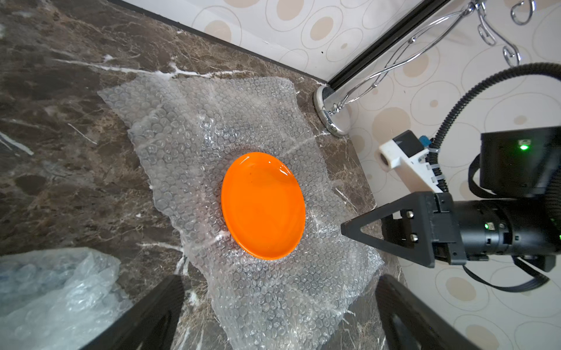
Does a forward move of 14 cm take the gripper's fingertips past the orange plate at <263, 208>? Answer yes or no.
No.
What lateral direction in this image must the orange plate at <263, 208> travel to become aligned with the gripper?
Right.
